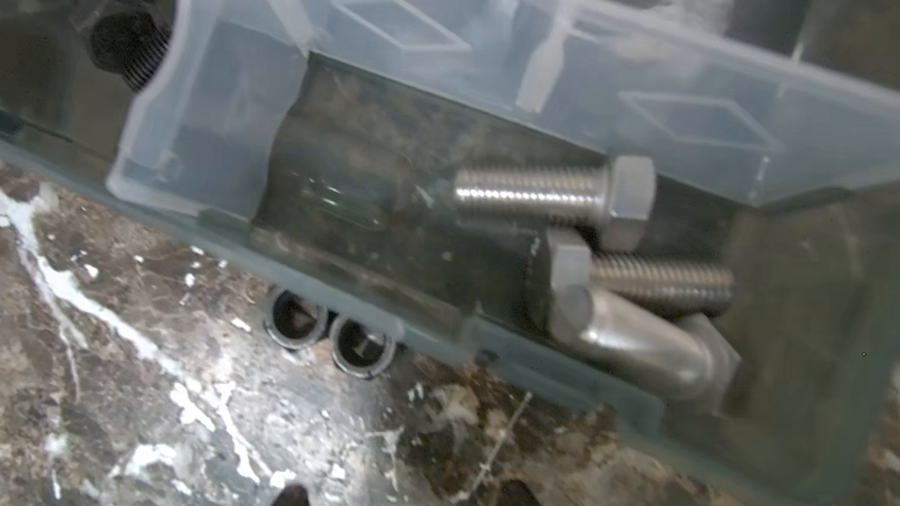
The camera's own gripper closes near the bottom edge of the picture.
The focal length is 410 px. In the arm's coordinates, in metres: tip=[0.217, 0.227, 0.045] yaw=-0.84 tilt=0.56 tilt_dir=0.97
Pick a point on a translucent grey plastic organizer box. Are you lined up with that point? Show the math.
Translucent grey plastic organizer box: at (370, 61)
Going straight down, the gripper lands at: (416, 449)
Error right in the picture ~ -0.012 m
Error up in the picture ~ 0.113 m
Picture right, in the arm's axes = (cos(yaw), sin(yaw)) = (cos(-0.84), sin(-0.84)) = (0.667, -0.745)
Picture up, in the arm's axes = (-sin(yaw), cos(yaw)) = (0.745, 0.667)
Move = error right * picture right + error up * picture up = -0.012 * (0.667, -0.745) + 0.113 * (0.745, 0.667) = (0.076, 0.084) m
New position = tip + move = (0.217, 0.227) + (0.076, 0.084) = (0.293, 0.311) m
Length of the move = sqrt(0.076**2 + 0.084**2) = 0.113 m
Lined up (within 0.02 m)? 0.113 >= 0.02, so no
